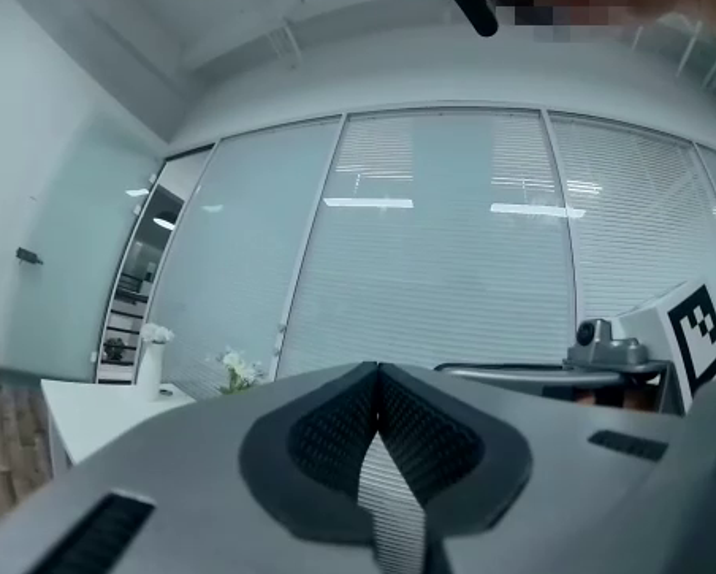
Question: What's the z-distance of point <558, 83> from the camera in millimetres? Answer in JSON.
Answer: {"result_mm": 795}

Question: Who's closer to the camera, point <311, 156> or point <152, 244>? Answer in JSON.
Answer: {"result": "point <311, 156>"}

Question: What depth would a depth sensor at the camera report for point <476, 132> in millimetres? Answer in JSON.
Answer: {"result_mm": 908}

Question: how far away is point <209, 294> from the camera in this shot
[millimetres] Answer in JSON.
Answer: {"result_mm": 1162}

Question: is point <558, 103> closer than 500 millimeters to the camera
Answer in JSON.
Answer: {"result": false}

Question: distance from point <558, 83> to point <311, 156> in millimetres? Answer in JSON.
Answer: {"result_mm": 1533}

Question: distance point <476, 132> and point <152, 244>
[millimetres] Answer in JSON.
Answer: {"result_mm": 2977}

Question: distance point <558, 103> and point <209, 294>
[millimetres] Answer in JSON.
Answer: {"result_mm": 2119}

